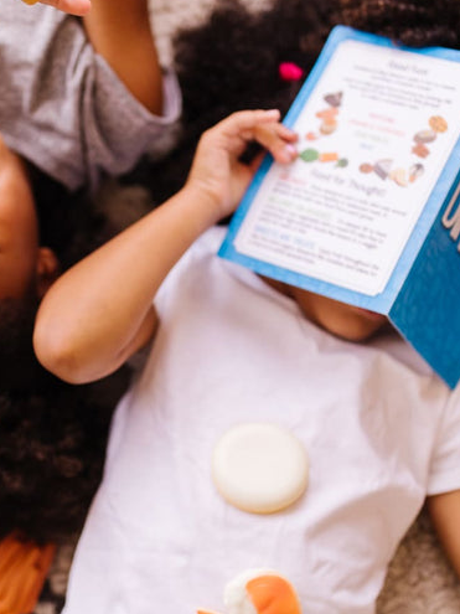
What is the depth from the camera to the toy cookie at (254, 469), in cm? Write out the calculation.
Edges: (211, 469), (309, 469)
Actual span across the line of sight ≈ 8.3 cm
Span in pixels = 309 − 211 = 98 px
Focal length ≈ 900 px
Depth = focal length × actual span ÷ span in pixels = 900 × 8.3 ÷ 98 = 76.2 cm
